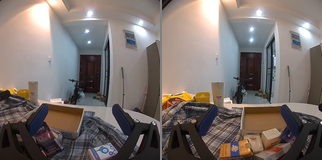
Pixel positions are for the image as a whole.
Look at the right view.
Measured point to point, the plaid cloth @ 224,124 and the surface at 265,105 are 36.4 cm apart.
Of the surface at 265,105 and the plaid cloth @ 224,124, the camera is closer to the plaid cloth @ 224,124.
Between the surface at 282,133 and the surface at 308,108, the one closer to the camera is the surface at 282,133.
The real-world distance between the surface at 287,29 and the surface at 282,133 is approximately 212.6 cm.
